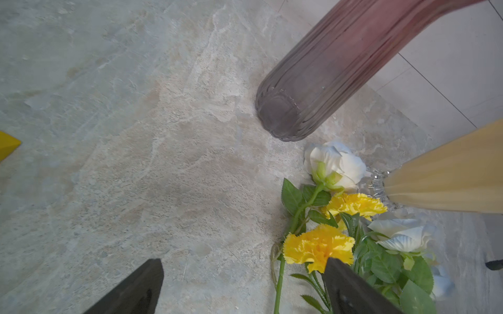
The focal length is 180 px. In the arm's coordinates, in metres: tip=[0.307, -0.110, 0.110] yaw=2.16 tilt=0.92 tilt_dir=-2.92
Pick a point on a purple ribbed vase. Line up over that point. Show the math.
Purple ribbed vase: pixel (339, 71)
Going straight down, the gripper lands at: (202, 250)
Gap right in the picture ≈ 0.102 m
Gap up in the picture ≈ 0.159 m
Picture right, in the arm's axes = (cos(yaw), sin(yaw)) = (cos(2.16), sin(2.16)) = (-0.556, 0.831)
Picture up, in the arm's axes = (-sin(yaw), cos(yaw)) = (-0.831, -0.556)
Move = gap right × picture right + gap up × picture up = 0.102 × (-0.556, 0.831) + 0.159 × (-0.831, -0.556) = (-0.189, -0.004) m
Target = tip + move = (0.307, -0.110) + (-0.189, -0.004) = (0.118, -0.114) m
Distance to move = √((-0.189)² + (-0.004)²) = 0.189 m
Lined up to begin with (within 0.02 m)? 0.189 ≥ 0.02, so no
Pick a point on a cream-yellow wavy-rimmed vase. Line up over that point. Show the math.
Cream-yellow wavy-rimmed vase: pixel (448, 185)
Going straight down, the gripper lands at: (202, 250)
Gap right in the picture ≈ 0.265 m
Gap up in the picture ≈ 0.066 m
Picture right, in the arm's axes = (cos(yaw), sin(yaw)) = (cos(2.16), sin(2.16)) = (-0.556, 0.831)
Picture up, in the arm's axes = (-sin(yaw), cos(yaw)) = (-0.831, -0.556)
Move = gap right × picture right + gap up × picture up = 0.265 × (-0.556, 0.831) + 0.066 × (-0.831, -0.556) = (-0.202, 0.184) m
Target = tip + move = (0.307, -0.110) + (-0.202, 0.184) = (0.105, 0.074) m
Distance to move = √((-0.202)² + 0.184²) = 0.273 m
Lined up to begin with (within 0.02 m)? 0.273 ≥ 0.02, so no
